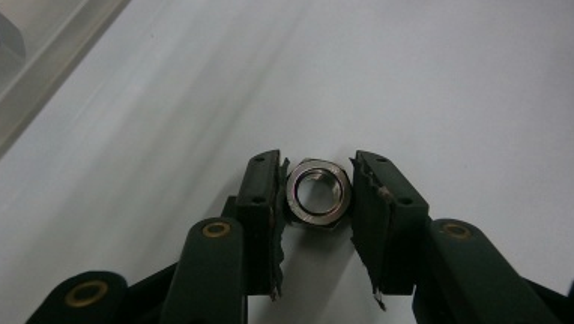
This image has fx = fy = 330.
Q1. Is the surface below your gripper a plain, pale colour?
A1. Yes, the surface is plain and pale.

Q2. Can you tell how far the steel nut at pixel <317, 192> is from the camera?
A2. Approximately 100 millimeters

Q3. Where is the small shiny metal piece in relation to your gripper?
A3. Between the two jaws

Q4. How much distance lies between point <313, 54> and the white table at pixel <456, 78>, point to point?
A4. Approximately 57 millimeters

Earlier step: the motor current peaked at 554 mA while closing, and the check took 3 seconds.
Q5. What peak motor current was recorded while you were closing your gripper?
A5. 554 mA

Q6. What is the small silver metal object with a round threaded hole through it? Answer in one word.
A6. Nut

